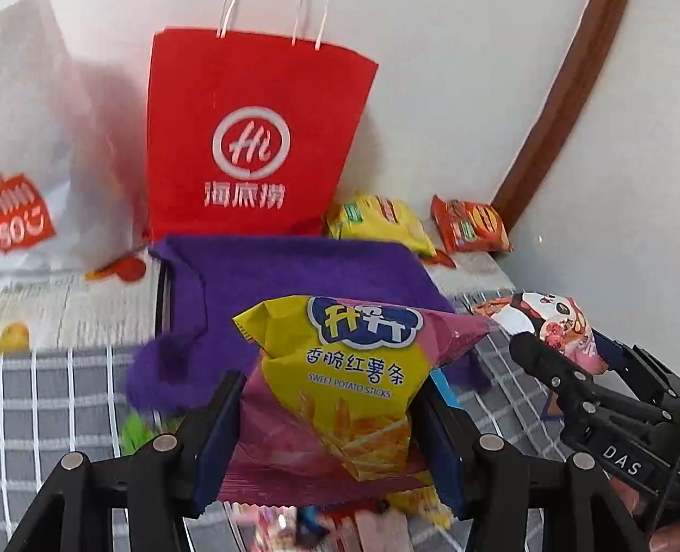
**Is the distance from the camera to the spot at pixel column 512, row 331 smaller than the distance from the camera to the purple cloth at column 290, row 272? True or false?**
true

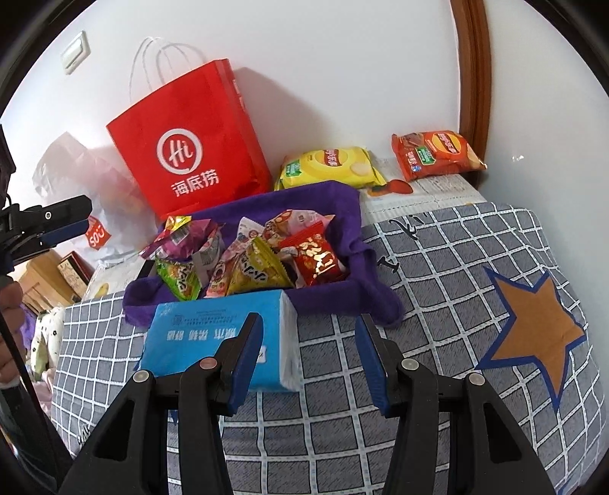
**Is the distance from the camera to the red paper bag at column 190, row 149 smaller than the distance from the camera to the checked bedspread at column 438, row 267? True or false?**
false

